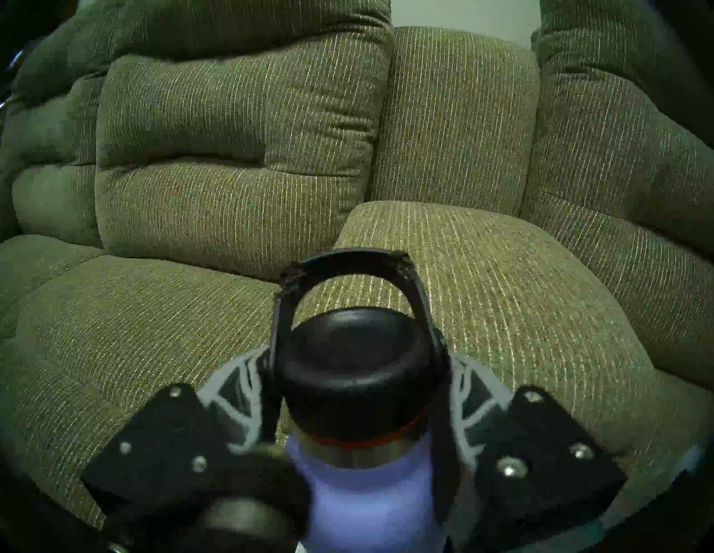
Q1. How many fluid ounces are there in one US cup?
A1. There are 8 US fluid ounces in one US cup.

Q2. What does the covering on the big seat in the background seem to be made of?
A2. It seems to be made of a soft, ribbed woven fabric.

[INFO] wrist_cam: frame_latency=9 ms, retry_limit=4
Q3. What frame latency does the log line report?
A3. 9 ms

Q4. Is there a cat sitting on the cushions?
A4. No, there is no cat on the cushions.

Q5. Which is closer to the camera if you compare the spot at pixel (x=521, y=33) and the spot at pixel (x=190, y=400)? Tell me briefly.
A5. Going with the spot at pixel (x=190, y=400).

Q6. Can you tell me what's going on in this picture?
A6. A gripper is around a lavender bottle with a black lid and a loop handle, in front of a large greenish-brown upholstered sofa.

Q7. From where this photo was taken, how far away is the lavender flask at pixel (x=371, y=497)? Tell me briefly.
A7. The depth is 71 mm.

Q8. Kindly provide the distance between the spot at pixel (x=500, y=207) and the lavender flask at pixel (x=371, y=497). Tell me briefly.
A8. ~534 mm

